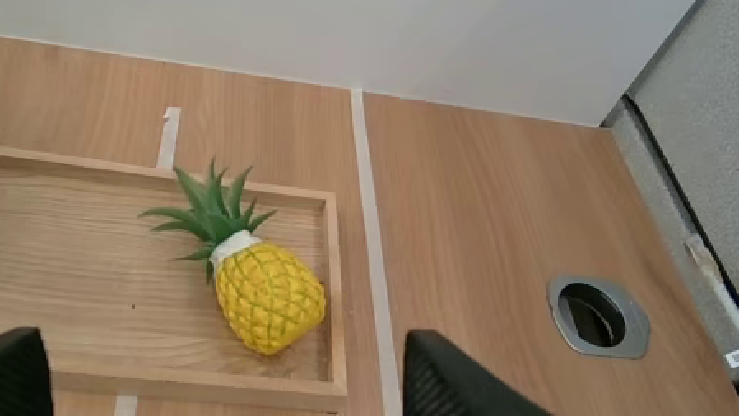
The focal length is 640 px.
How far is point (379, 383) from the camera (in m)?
0.414
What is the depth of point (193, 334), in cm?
40.0
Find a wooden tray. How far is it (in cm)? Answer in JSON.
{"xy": [40, 244], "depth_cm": 42.0}
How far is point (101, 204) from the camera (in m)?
0.449
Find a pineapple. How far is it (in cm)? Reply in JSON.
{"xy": [270, 295], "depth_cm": 36.8}
